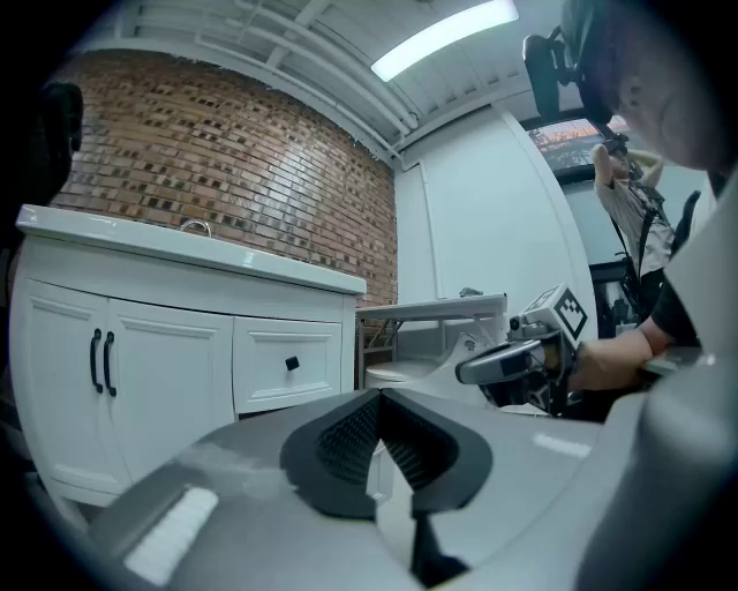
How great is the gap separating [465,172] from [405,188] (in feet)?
1.880

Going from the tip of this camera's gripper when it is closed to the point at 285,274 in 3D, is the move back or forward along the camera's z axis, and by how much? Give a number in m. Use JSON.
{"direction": "forward", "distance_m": 0.276}

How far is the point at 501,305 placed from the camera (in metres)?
0.554

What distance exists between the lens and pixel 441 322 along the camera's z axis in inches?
44.85

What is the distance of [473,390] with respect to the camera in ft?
1.933

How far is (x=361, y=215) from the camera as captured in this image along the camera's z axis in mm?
1247

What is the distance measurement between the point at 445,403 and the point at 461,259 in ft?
4.037

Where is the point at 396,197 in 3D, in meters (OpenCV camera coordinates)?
(0.246, -0.980, 1.568)

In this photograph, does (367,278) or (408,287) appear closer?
(367,278)

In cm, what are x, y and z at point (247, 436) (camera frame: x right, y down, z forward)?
(-4.6, 5.2, 4.6)

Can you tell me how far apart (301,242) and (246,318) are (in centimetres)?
67.6

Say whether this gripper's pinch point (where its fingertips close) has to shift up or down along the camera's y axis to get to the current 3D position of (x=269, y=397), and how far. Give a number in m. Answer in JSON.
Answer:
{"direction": "down", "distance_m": 0.189}

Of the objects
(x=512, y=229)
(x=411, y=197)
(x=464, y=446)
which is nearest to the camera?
(x=464, y=446)

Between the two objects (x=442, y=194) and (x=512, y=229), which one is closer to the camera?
(x=512, y=229)

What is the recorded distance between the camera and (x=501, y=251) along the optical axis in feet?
3.096

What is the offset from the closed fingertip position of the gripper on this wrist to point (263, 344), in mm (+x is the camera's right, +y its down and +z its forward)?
(-260, 57, 254)

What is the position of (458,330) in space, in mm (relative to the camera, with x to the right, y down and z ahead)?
(571, 218, 1060)

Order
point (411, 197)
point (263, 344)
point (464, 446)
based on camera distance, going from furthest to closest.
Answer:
point (411, 197) → point (263, 344) → point (464, 446)

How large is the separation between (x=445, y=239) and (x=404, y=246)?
36.3 cm

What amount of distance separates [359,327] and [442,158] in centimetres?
162.2

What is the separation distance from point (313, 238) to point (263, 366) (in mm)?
797

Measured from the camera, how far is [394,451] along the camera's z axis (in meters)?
0.079

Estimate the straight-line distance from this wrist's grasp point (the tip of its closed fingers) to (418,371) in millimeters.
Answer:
786

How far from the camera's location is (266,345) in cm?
36.9

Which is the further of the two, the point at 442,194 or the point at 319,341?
the point at 442,194

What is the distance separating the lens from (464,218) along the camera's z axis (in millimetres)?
1120

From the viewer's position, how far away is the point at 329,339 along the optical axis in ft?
1.584
